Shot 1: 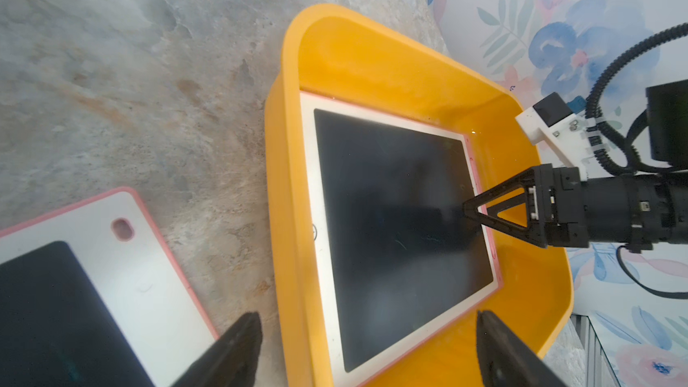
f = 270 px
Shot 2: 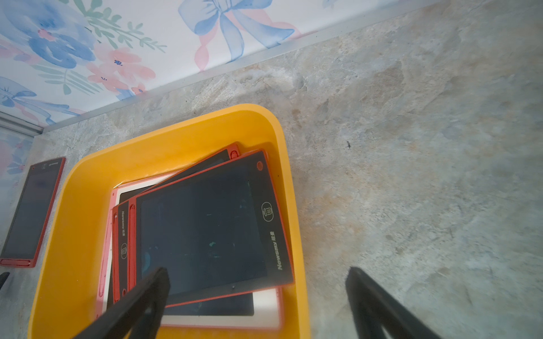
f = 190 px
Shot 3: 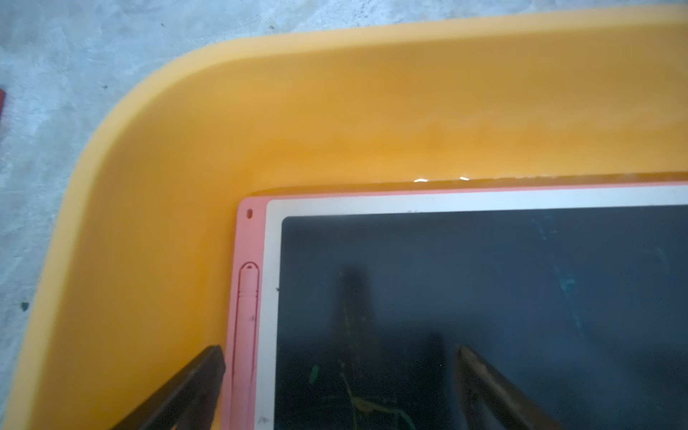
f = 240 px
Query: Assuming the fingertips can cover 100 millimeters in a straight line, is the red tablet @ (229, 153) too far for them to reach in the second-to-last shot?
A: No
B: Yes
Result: B
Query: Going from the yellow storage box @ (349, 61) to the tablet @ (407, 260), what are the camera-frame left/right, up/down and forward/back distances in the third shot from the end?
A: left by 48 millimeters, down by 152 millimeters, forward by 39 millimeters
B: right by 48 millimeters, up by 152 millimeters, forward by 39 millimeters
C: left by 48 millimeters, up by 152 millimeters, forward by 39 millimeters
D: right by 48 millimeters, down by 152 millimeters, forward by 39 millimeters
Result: D
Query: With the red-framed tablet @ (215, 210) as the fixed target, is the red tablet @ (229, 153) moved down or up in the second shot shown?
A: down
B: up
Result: A
